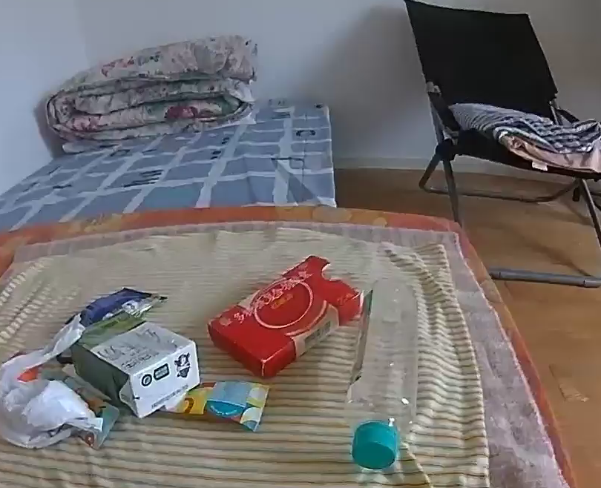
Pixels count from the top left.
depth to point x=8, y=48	4.1 ft
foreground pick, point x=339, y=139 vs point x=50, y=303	point x=50, y=303
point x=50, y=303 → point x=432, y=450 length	1.5 ft
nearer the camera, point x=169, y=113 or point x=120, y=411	point x=120, y=411
